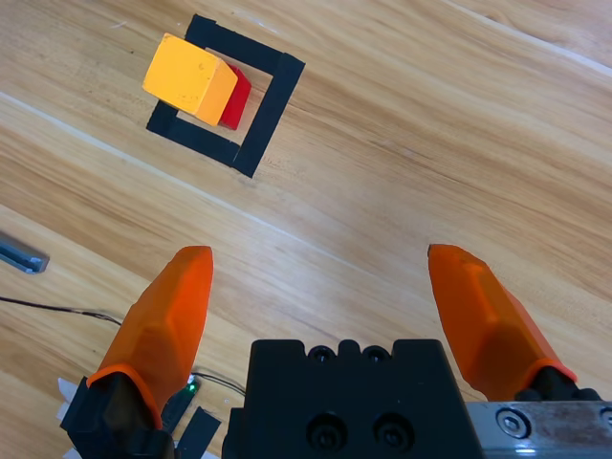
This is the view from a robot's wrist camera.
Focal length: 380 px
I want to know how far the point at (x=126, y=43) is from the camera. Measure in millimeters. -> 316 millimeters from the camera.
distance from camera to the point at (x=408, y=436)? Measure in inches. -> Depth: 2.6 inches.
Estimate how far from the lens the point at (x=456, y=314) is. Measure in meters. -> Maybe 0.122 meters.
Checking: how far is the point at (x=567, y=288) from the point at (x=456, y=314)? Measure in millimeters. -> Estimated: 233 millimeters.
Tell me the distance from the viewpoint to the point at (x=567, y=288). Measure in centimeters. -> I'd say 29.3 centimeters.
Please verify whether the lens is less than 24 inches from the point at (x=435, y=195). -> Yes
